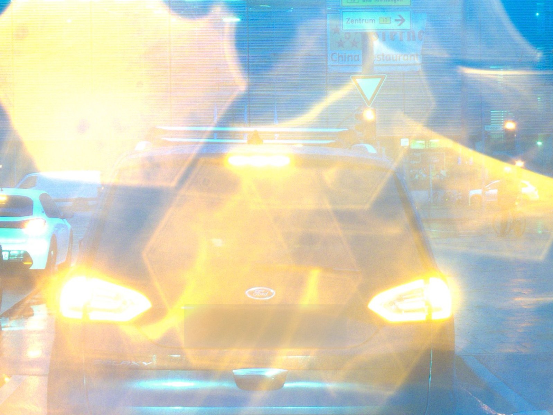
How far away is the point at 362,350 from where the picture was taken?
469 cm

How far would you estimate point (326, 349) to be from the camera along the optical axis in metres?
4.74

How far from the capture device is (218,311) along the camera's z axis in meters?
4.72

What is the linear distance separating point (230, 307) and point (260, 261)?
22 centimetres

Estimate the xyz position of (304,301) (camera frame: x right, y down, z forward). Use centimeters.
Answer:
(11, 37, 474)

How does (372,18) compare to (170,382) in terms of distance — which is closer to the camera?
(170,382)

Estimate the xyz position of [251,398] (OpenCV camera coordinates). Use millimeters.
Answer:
(-99, 749, 4676)

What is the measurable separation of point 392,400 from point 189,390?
81cm

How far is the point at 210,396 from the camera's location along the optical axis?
4681 mm

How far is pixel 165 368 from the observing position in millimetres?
4711

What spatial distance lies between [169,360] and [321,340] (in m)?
0.61

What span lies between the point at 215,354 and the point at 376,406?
26.2 inches

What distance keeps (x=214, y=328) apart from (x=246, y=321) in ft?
0.48

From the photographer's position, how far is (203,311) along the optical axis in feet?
15.8

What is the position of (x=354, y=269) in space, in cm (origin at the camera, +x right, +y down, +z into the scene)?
(31, 25, 470)

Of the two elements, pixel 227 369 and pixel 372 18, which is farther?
pixel 372 18

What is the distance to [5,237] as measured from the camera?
58.4 ft

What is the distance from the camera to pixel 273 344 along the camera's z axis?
4707 mm

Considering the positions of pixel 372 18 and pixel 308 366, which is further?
pixel 372 18

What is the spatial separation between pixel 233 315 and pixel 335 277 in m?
0.43

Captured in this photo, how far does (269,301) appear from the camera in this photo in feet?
15.4
